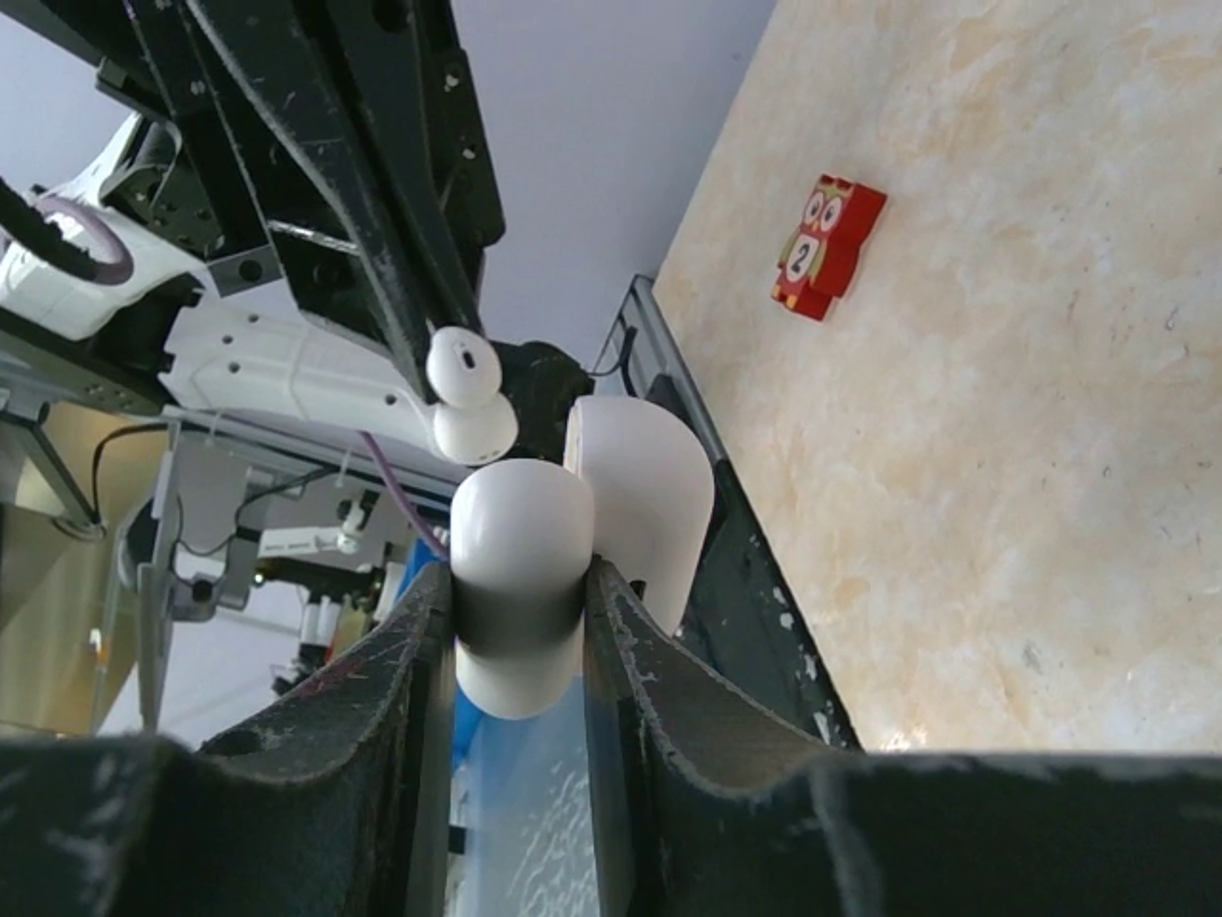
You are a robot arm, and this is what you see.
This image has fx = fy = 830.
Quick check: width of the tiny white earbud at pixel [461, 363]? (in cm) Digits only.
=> 1.3
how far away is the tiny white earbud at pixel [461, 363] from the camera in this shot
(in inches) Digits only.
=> 6.0
